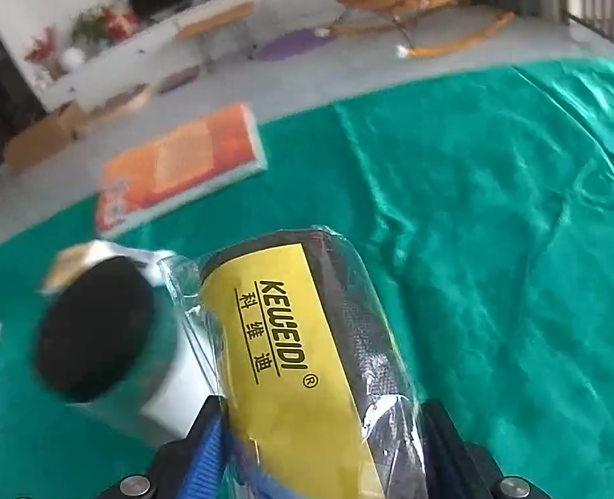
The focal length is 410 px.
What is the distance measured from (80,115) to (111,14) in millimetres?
773

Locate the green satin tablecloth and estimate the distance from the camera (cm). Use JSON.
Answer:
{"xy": [593, 290], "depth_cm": 23.3}

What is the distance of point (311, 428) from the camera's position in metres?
0.09

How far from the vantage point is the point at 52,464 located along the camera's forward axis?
269 millimetres

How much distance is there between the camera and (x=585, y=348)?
0.21m

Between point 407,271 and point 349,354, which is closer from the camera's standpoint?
point 349,354

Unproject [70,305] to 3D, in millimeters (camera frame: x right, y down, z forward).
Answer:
(-127, 26, 193)

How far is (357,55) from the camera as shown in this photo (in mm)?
1934

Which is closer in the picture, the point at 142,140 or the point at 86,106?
the point at 142,140

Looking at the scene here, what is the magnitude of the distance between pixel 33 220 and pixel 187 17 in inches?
62.09

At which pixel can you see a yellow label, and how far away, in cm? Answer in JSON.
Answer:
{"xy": [320, 413], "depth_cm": 9.3}

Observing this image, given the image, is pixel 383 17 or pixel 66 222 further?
pixel 383 17

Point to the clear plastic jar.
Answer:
[107, 339]

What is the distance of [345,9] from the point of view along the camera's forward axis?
7.817 ft

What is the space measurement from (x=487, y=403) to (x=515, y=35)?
2197 millimetres

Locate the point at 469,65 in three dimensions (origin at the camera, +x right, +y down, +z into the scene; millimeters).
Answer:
(700, -832, 1590)

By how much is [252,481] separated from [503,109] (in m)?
0.44

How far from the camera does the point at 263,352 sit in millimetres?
105

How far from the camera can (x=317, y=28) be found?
7.385 ft

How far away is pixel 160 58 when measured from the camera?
97.67 inches
